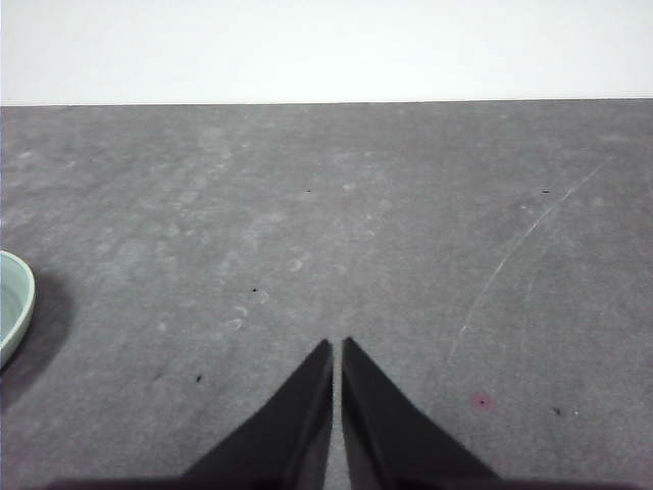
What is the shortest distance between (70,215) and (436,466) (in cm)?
46.1

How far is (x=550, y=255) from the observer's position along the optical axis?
357 millimetres

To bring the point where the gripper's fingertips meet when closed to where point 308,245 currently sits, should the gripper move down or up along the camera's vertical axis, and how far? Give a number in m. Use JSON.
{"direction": "up", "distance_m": 0.028}

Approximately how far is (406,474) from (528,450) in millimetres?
191

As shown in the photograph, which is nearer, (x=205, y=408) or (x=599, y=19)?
(x=205, y=408)

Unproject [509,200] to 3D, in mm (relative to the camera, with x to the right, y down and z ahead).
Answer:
(164, -40, 432)

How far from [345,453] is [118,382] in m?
0.139

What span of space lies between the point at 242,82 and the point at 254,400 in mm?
550

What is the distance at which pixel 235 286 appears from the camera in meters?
0.340

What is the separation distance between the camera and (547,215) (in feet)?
1.335

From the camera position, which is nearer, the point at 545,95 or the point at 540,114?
the point at 540,114

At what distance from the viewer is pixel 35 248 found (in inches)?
15.47

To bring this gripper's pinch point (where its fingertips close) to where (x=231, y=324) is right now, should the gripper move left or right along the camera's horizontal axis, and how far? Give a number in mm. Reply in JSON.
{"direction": "left", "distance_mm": 70}

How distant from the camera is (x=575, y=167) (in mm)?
485

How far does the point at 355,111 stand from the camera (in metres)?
0.659

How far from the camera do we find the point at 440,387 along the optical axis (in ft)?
0.845

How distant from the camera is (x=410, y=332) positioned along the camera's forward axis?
0.294m

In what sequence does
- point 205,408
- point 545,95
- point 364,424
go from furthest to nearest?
1. point 545,95
2. point 205,408
3. point 364,424

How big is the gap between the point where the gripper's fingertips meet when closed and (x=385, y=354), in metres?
0.163

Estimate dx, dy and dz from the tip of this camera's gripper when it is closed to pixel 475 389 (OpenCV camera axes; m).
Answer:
(0.077, 0.051, 0.132)

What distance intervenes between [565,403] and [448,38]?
53.6 centimetres

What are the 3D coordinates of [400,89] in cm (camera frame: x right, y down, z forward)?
(9.7, -22.7, 67.7)

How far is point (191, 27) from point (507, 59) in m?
0.444

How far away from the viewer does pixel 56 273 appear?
0.362 metres

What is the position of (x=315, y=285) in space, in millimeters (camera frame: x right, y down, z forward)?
(-14, 31, 336)

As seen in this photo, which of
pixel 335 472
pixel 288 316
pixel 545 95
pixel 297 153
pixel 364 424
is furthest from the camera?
pixel 545 95
